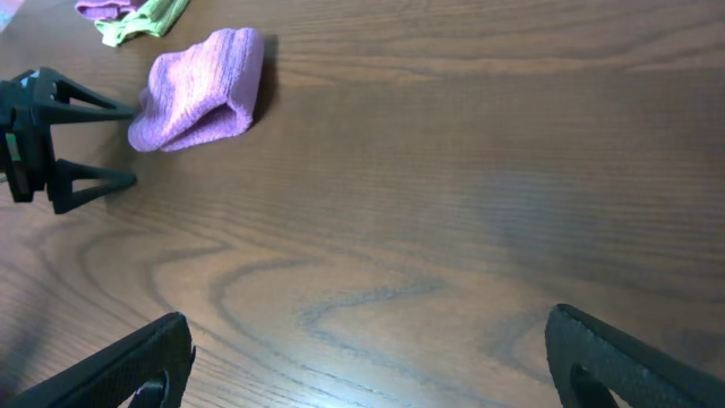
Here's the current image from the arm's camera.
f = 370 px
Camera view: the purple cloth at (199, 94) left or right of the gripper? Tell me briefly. The purple cloth at (199, 94)? left.
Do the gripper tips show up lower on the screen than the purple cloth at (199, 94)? Yes.
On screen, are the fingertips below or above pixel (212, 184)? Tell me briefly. The fingertips appear below pixel (212, 184) in the image.
